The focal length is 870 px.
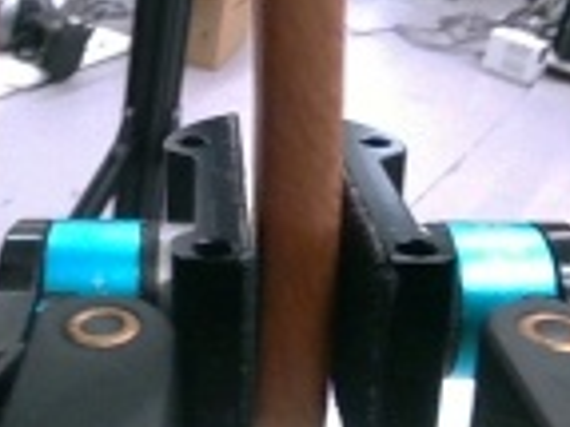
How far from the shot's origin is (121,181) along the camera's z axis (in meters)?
1.639

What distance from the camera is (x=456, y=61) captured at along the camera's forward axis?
335.7cm

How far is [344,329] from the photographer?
0.291 ft

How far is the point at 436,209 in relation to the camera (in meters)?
2.272

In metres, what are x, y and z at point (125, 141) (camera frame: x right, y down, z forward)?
(-0.305, -0.137, 1.617)

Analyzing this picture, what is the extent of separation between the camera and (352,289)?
0.087 meters

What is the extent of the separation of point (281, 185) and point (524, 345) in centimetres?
2.6

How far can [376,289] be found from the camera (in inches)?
3.20

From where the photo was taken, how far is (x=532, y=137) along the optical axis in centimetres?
282.1

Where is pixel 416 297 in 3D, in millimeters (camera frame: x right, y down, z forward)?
(12, 7, 81)

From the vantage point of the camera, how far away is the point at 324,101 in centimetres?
8.2

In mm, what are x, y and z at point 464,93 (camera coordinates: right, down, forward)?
(609, -418, 3049)

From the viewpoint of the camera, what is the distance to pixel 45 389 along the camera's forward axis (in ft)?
0.204
